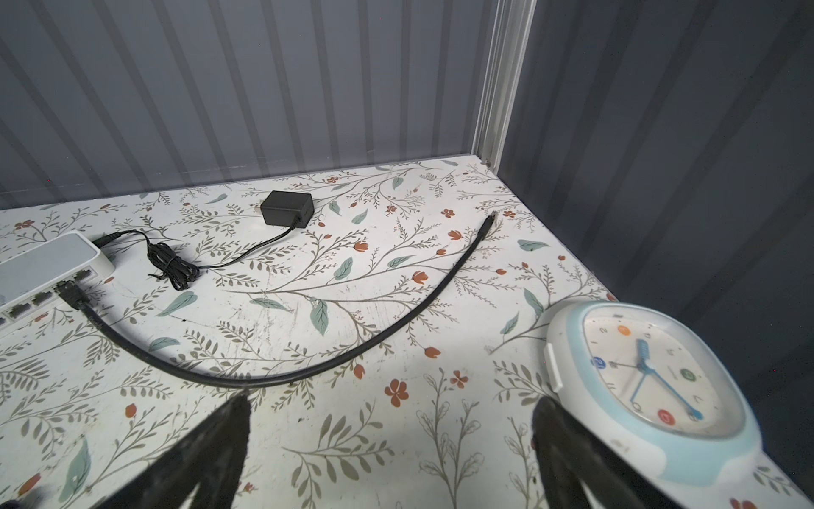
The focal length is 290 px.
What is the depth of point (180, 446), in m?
0.074
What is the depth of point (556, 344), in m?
0.197
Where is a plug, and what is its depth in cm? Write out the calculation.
Location: (286, 209)
Endpoints: (259, 206), (313, 211)
Apparent size = sqrt((313 - 259)^2 + (211 - 206)^2) = 54 px
Actual size: about 6.0 cm
Distance = focal length * actual size / apparent size = 290 * 6.0 / 54 = 32.2 cm
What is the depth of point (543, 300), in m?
0.257
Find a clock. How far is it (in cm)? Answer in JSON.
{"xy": [642, 382], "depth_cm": 16.9}
